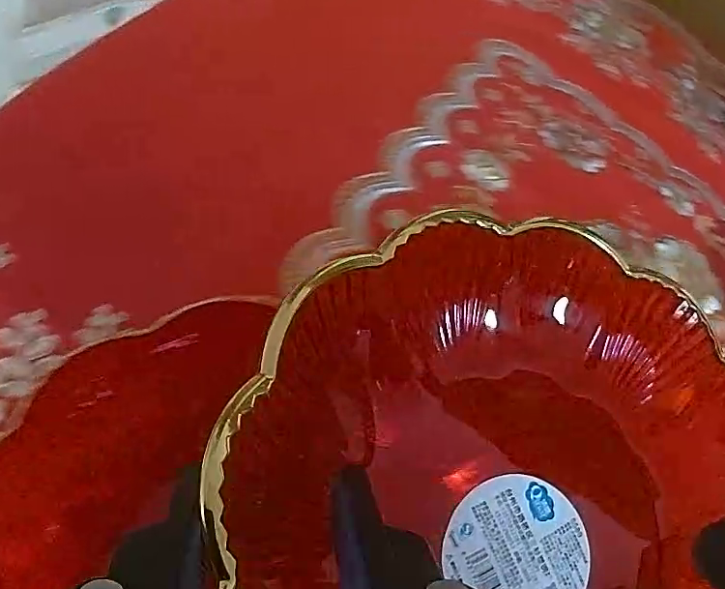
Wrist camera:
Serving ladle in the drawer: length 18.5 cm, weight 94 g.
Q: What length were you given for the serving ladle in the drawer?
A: The serving ladle's length is given as 18.5 cm.
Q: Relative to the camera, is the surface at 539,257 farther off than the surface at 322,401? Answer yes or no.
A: Yes.
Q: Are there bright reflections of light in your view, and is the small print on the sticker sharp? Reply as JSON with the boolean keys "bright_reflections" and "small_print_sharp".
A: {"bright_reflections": true, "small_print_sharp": false}
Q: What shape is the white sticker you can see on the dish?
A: The white sticker is round.
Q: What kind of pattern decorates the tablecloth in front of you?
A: The tablecloth has a floral pattern with lacy scalloped bands.
